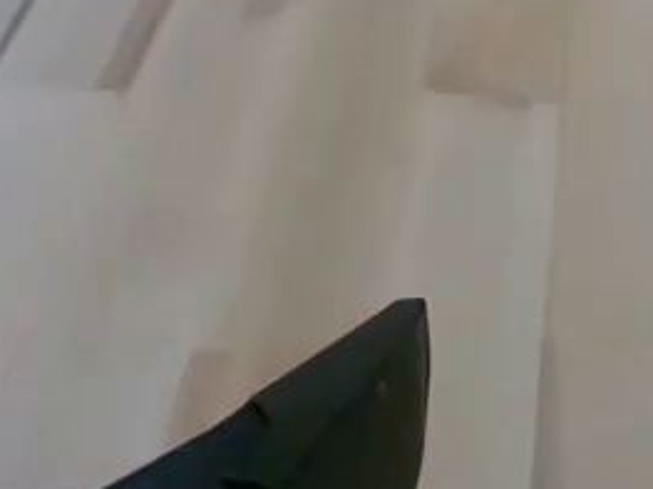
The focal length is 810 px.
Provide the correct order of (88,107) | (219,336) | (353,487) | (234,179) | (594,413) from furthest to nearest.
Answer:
(88,107) > (234,179) > (219,336) > (594,413) > (353,487)

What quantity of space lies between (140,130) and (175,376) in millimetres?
80

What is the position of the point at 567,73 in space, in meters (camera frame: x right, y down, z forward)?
(0.076, -0.054, 0.244)

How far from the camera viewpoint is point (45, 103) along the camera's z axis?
0.264m

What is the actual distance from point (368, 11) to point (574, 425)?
0.501 ft

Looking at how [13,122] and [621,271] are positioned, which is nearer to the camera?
[621,271]

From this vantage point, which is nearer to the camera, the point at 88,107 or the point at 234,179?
the point at 234,179

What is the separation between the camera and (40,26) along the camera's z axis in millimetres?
282

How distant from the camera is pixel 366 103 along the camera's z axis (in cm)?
24.9

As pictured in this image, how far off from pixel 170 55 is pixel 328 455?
8.59 inches

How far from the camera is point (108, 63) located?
0.885 ft

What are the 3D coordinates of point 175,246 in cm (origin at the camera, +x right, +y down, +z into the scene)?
(-3.9, 0.0, 23.1)

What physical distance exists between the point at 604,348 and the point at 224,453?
15.0cm

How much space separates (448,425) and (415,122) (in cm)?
9.3

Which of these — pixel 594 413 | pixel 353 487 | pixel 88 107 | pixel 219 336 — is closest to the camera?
pixel 353 487

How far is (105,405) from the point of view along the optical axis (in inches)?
8.30

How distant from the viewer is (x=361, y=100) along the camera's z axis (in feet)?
0.819

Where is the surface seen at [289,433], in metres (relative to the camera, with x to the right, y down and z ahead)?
(-0.003, 0.016, 0.072)

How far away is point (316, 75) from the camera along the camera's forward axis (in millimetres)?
257

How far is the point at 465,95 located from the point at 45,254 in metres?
0.124

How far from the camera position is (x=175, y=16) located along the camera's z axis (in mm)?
277

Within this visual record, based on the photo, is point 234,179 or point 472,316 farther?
point 234,179

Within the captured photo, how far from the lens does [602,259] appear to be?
0.210 m
